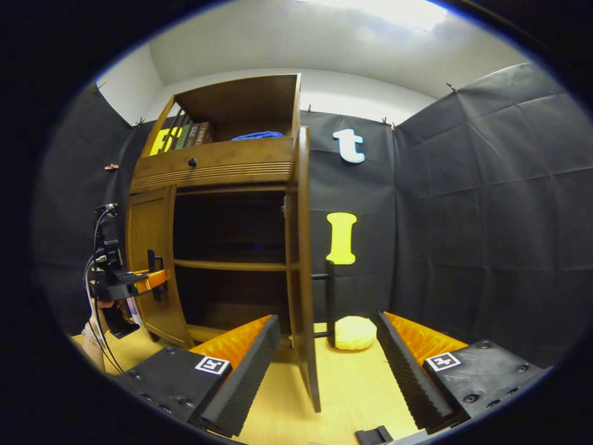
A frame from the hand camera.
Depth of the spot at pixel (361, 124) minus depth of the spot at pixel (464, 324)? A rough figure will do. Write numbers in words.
Sixty-seven centimetres
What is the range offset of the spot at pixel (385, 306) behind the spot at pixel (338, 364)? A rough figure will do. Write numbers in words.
Fifty-seven centimetres
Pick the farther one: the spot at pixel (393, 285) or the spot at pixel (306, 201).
The spot at pixel (393, 285)
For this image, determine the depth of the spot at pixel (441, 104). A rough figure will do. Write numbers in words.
Sixty-four centimetres
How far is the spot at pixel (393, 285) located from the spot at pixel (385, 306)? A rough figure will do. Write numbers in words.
Sixteen centimetres
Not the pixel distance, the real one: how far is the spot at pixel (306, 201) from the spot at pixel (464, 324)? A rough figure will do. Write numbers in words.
Ninety centimetres
